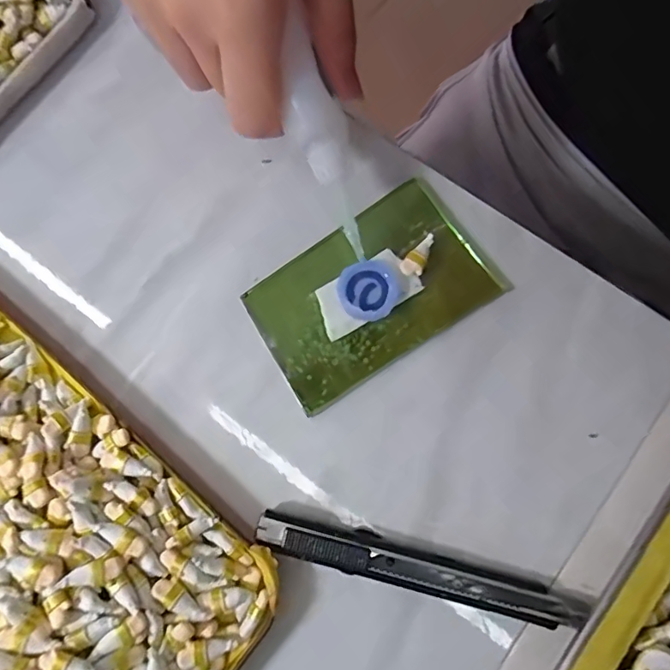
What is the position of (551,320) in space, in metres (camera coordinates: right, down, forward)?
(0.097, -0.006, 0.231)

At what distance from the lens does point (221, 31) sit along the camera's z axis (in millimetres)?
182

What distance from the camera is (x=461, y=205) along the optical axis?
0.796ft

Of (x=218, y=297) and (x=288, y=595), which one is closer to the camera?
(x=288, y=595)

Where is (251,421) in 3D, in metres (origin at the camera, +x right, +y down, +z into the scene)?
(-0.038, 0.039, 0.231)

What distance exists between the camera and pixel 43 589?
18.9 centimetres

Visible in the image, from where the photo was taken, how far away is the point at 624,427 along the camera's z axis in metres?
0.222

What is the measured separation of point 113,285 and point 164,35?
11.0 cm

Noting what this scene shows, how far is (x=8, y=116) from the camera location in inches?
10.20

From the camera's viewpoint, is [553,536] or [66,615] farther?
[553,536]

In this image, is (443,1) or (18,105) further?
(443,1)

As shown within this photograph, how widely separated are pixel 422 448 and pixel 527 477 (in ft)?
0.149

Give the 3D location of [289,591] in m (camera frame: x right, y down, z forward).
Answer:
(-0.019, 0.107, 0.214)

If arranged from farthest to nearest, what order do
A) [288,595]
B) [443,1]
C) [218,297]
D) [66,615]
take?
[443,1], [218,297], [288,595], [66,615]

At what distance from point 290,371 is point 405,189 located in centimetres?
10.1

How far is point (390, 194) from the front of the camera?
24.2 centimetres

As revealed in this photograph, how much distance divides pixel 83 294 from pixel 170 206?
0.059m

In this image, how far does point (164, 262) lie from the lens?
9.62 inches

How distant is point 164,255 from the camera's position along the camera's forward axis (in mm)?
245

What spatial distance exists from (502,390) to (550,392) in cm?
2.1

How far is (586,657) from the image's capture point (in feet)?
0.611

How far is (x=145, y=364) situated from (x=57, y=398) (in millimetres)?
39

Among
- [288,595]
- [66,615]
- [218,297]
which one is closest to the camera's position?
[66,615]
